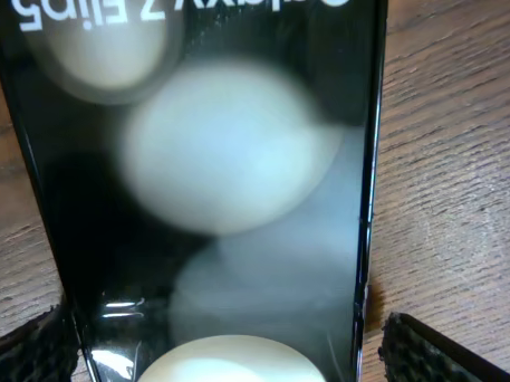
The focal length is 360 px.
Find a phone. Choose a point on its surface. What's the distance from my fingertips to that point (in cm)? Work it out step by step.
Where the fingertips would meet: pixel (235, 330), depth ≈ 9.5 cm
Phone: pixel (194, 104), depth ≈ 7.3 cm
Ahead = object depth - fingertip depth = 7.3 - 9.5 = -2.2 cm
Right of the fingertips ≈ -0.8 cm
Down from the fingertips ≈ -5.3 cm
Straight-line distance = √(ahead² + right² + down²) = √((-2.2)² + (-0.8)² + (-5.3)²) = 5.8 cm
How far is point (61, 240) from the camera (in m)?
0.084
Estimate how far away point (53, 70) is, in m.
0.070
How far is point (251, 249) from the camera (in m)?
0.085
